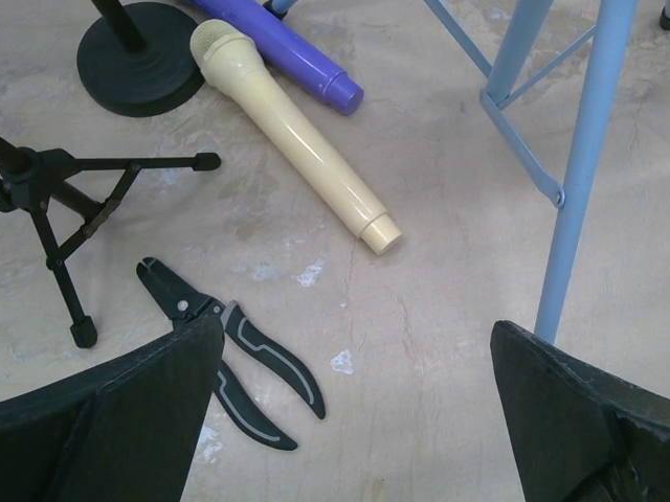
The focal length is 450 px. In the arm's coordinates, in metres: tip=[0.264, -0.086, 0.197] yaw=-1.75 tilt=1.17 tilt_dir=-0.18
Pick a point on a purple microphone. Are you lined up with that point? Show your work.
Purple microphone: at (288, 51)
Going straight down, the gripper lands at: (366, 372)
Gap right in the picture ≈ -0.067 m
Gap up in the picture ≈ 0.251 m
Picture right, in the arm's axes = (cos(yaw), sin(yaw)) = (cos(-1.75), sin(-1.75)) = (-0.178, -0.984)
Picture up, in the arm's axes = (-sin(yaw), cos(yaw)) = (0.984, -0.178)
Move = gap right · picture right + gap up · picture up = -0.067 · (-0.178, -0.984) + 0.251 · (0.984, -0.178) = (0.259, 0.021) m
Target = tip + move = (0.264, -0.086) + (0.259, 0.021) = (0.523, -0.065) m
Length of the move = √(0.259² + 0.021²) = 0.260 m
Lined up (within 0.02 m)? 0.260 ≥ 0.02, so no
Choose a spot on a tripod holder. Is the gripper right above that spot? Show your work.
Tripod holder: at (35, 173)
Going straight down, the gripper lands at: (366, 372)
Gap right in the picture ≈ -0.196 m
Gap up in the picture ≈ 0.106 m
Picture right, in the arm's axes = (cos(yaw), sin(yaw)) = (cos(-1.75), sin(-1.75)) = (-0.178, -0.984)
Picture up, in the arm's axes = (-sin(yaw), cos(yaw)) = (0.984, -0.178)
Move = gap right · picture right + gap up · picture up = -0.196 · (-0.178, -0.984) + 0.106 · (0.984, -0.178) = (0.139, 0.174) m
Target = tip + move = (0.264, -0.086) + (0.139, 0.174) = (0.403, 0.088) m
Length of the move = √(0.139² + 0.174²) = 0.223 m
Lined up (within 0.02 m)? 0.223 ≥ 0.02, so no
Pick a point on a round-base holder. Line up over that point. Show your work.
Round-base holder: at (139, 83)
Going straight down, the gripper lands at: (366, 372)
Gap right in the picture ≈ -0.191 m
Gap up in the picture ≈ 0.230 m
Picture right, in the arm's axes = (cos(yaw), sin(yaw)) = (cos(-1.75), sin(-1.75)) = (-0.178, -0.984)
Picture up, in the arm's axes = (-sin(yaw), cos(yaw)) = (0.984, -0.178)
Move = gap right · picture right + gap up · picture up = -0.191 · (-0.178, -0.984) + 0.230 · (0.984, -0.178) = (0.260, 0.147) m
Target = tip + move = (0.264, -0.086) + (0.260, 0.147) = (0.524, 0.061) m
Length of the move = √(0.260² + 0.147²) = 0.299 m
Lined up to begin with (within 0.02 m)? 0.299 ≥ 0.02, so no
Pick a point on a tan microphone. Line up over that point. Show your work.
Tan microphone: at (223, 47)
Going straight down, the gripper lands at: (366, 372)
Gap right in the picture ≈ -0.114 m
Gap up in the picture ≈ 0.240 m
Picture right, in the arm's axes = (cos(yaw), sin(yaw)) = (cos(-1.75), sin(-1.75)) = (-0.178, -0.984)
Picture up, in the arm's axes = (-sin(yaw), cos(yaw)) = (0.984, -0.178)
Move = gap right · picture right + gap up · picture up = -0.114 · (-0.178, -0.984) + 0.240 · (0.984, -0.178) = (0.256, 0.069) m
Target = tip + move = (0.264, -0.086) + (0.256, 0.069) = (0.520, -0.017) m
Length of the move = √(0.256² + 0.069²) = 0.265 m
Lined up to begin with (within 0.02 m)? 0.265 ≥ 0.02, so no
